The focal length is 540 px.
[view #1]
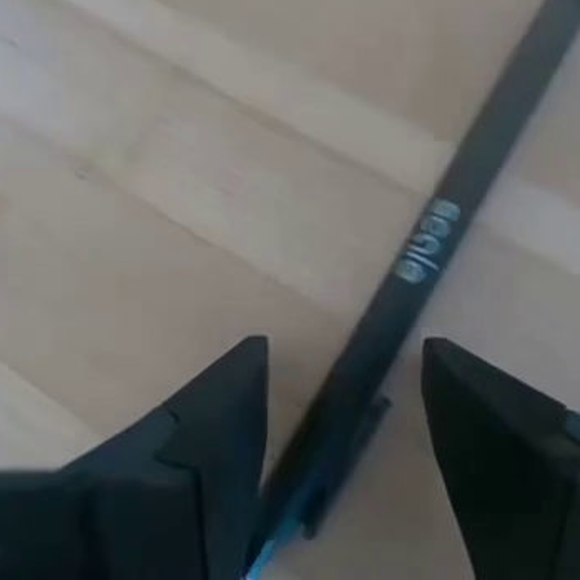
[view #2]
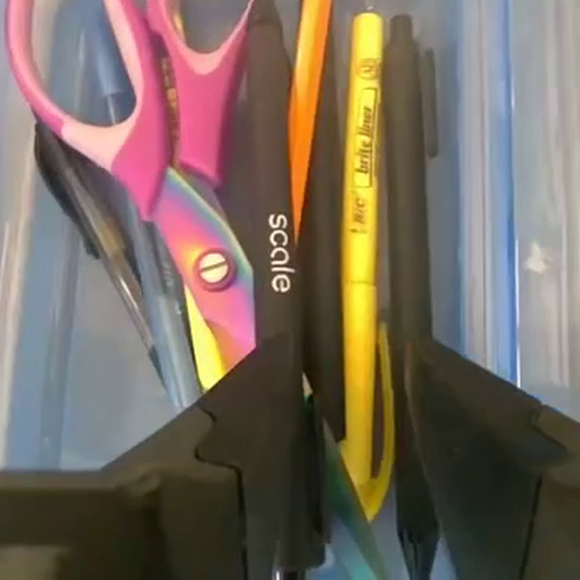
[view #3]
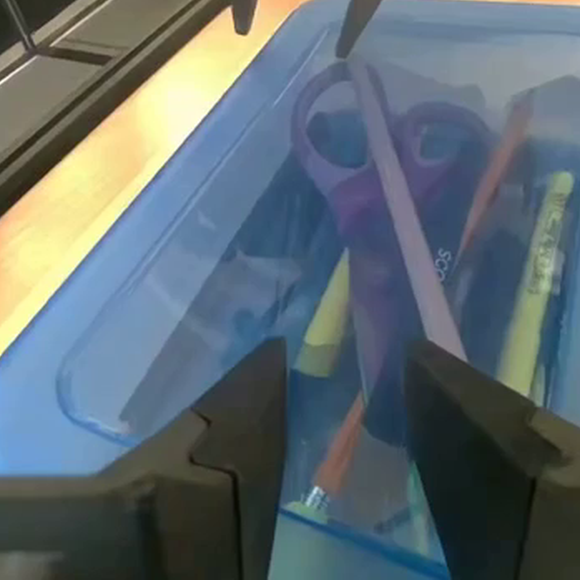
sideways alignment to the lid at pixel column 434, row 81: Right: 4.6 centimetres
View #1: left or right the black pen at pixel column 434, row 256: Right
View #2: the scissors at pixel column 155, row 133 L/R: Left
